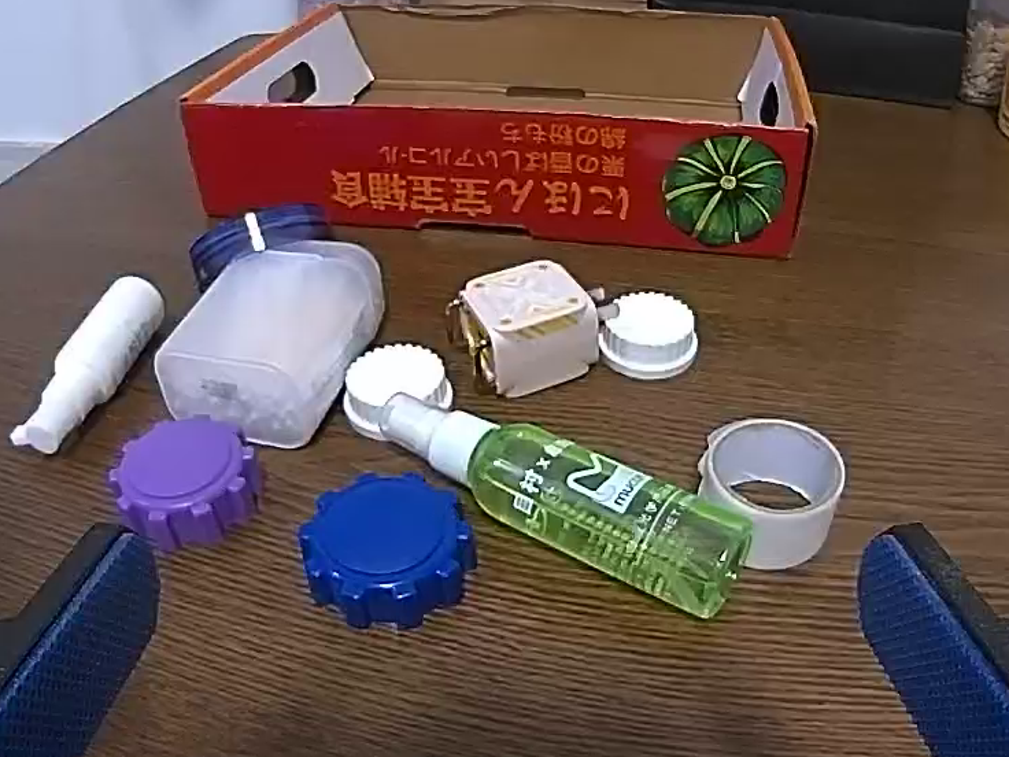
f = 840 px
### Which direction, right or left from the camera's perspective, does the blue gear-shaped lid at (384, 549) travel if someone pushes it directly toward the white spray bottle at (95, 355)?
Left

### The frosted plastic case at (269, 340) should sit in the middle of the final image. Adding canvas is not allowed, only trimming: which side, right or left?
Right

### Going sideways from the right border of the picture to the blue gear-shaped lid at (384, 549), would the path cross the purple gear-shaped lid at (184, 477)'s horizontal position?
No

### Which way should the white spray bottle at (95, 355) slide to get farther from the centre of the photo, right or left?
Left

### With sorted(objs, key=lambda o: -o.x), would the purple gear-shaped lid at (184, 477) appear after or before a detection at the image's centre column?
After

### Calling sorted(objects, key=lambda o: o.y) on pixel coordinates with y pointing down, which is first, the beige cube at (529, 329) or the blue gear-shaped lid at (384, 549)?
The beige cube

